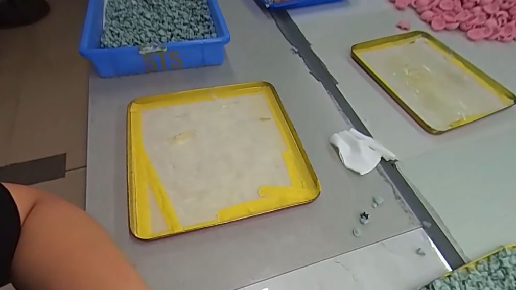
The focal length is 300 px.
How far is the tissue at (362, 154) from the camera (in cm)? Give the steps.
Edge pixels: (330, 138), (396, 158)
Physical size ≈ 10.4 cm
Size in pixels = sqrt((396 - 330)^2 + (158 - 138)^2) = 69 px
Depth = focal length * physical size / size in pixels = 300 * 10.4 / 69 = 45.2 cm
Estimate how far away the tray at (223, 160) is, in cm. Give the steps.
Edge pixels: (129, 225), (319, 183)
Physical size ≈ 28.4 cm
Size in pixels = sqrt((319 - 129)^2 + (225 - 183)^2) = 195 px
Depth = focal length * physical size / size in pixels = 300 * 28.4 / 195 = 43.7 cm
